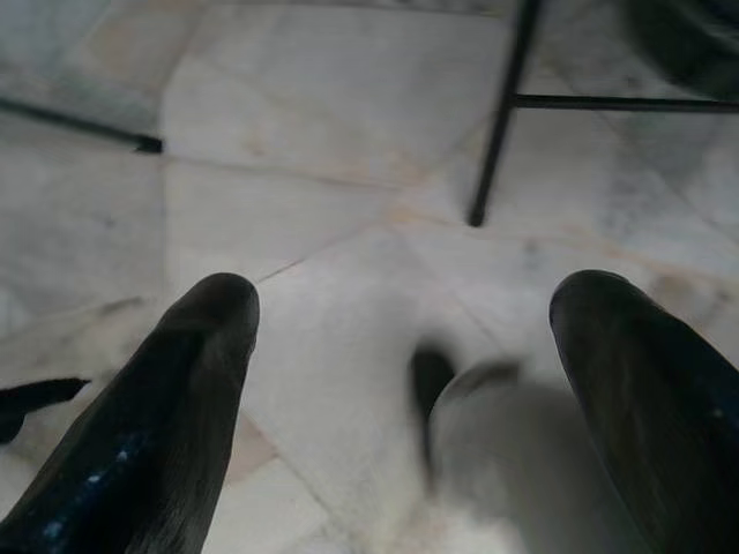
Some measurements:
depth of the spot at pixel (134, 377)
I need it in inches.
Around 2.4 inches.
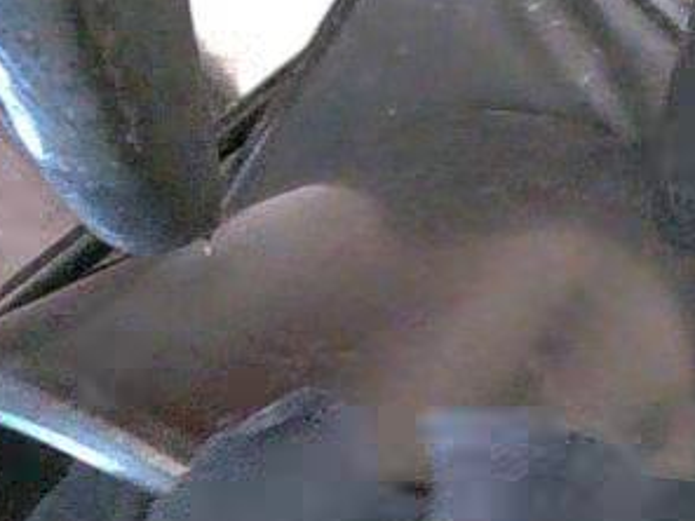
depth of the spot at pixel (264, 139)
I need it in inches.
Around 20.2 inches.
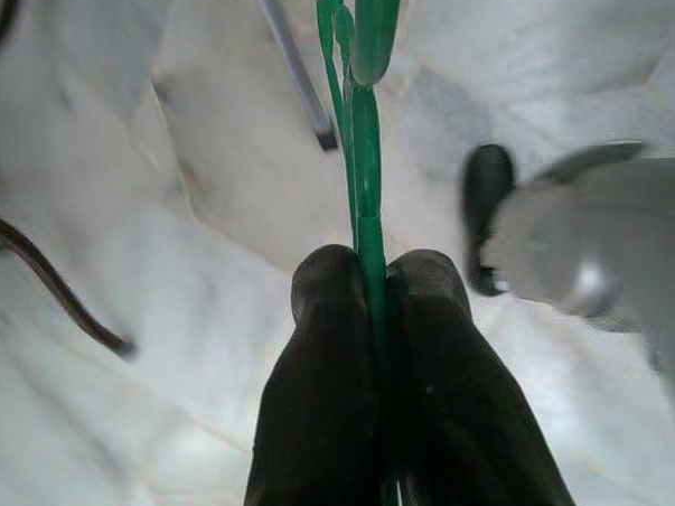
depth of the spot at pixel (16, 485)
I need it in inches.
Around 33.2 inches.
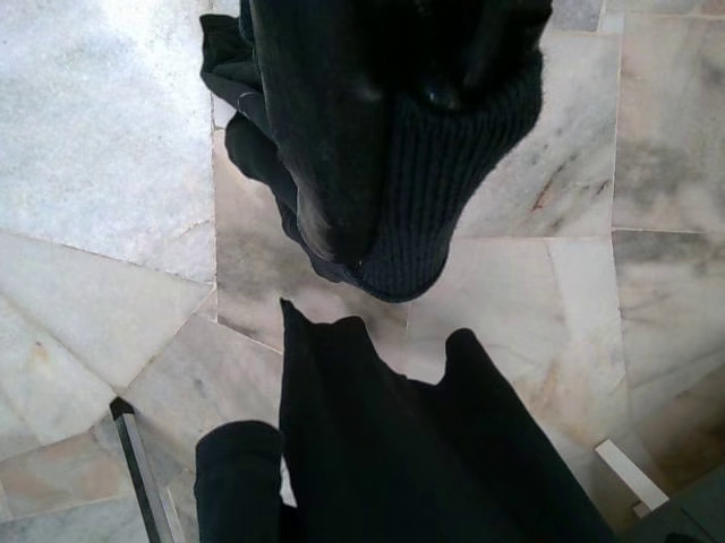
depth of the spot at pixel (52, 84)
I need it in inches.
Around 22.4 inches.
